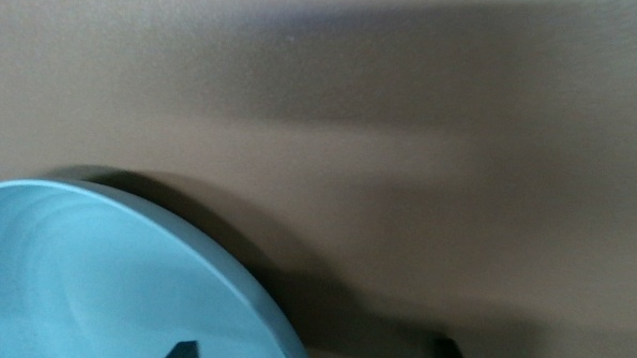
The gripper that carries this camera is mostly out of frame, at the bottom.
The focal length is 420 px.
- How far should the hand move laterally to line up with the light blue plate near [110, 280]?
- 10.0 centimetres left, roughly.
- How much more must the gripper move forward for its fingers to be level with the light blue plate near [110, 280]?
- 3.4 centimetres.
